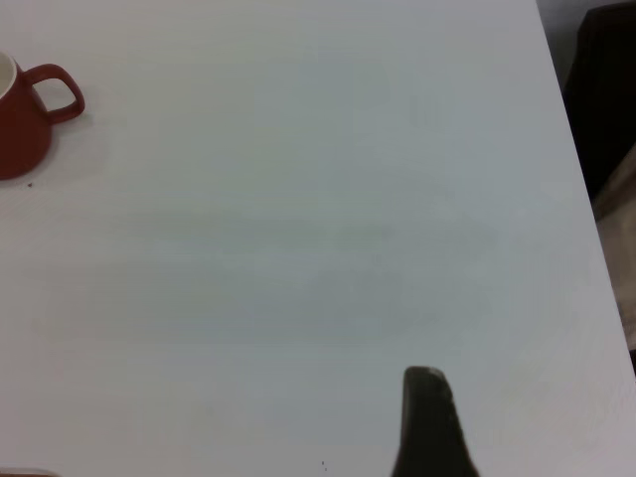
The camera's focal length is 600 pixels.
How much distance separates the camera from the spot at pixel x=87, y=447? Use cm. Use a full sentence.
In camera coordinates, the spot at pixel x=87, y=447 has a depth of 44 centimeters.

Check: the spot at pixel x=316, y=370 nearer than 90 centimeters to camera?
Yes

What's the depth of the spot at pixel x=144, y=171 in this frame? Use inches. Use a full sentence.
In this image, the depth of the spot at pixel x=144, y=171 is roughly 22 inches.

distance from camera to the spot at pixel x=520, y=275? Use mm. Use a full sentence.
In this image, the depth of the spot at pixel x=520, y=275 is roughly 522 millimeters.

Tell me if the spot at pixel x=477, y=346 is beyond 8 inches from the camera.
Yes

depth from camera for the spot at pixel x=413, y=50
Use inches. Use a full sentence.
The distance from the camera to the spot at pixel x=413, y=50 is 26 inches.

